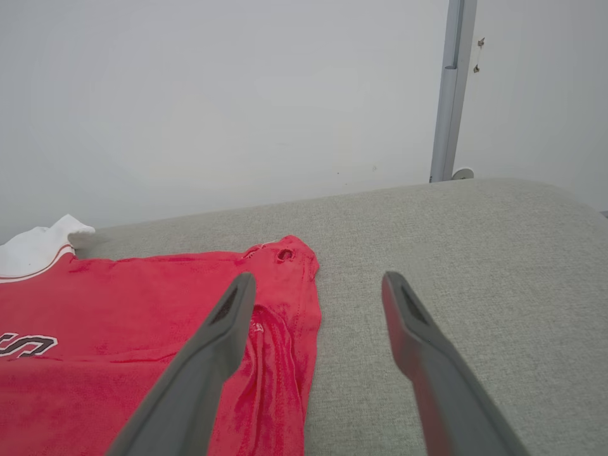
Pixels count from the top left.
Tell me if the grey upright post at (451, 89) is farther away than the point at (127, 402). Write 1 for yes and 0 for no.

1

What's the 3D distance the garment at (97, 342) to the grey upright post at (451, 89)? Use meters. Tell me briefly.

distance from the garment at (97, 342) to the grey upright post at (451, 89) is roughly 0.613 m

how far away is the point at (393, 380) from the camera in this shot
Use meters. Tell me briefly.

From where the picture was taken, the point at (393, 380) is about 0.208 m away.

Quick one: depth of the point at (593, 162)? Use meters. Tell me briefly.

The point at (593, 162) is at a depth of 0.629 m.

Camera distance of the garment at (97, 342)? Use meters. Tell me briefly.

The garment at (97, 342) appears at a camera distance of 0.258 m.

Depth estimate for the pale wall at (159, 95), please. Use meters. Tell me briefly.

Seen from the camera, the pale wall at (159, 95) lies at a depth of 0.481 m.

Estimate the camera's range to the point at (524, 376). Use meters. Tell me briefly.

Looking through the camera, the point at (524, 376) is about 0.199 m away.

